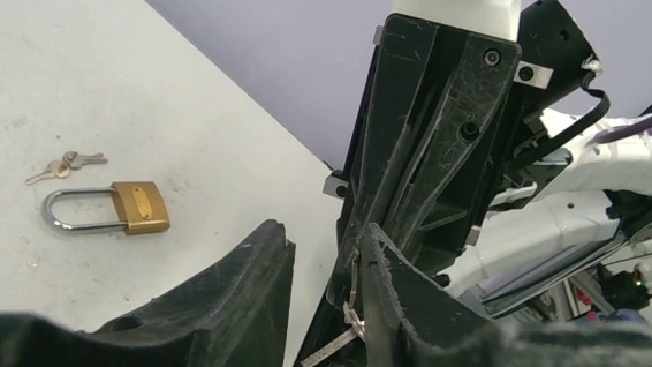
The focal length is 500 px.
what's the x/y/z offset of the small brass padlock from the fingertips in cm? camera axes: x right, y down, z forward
(-20.1, 0.7, 35.6)
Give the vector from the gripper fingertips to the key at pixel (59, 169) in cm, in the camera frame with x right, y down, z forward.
(-26.9, -2.2, 33.5)
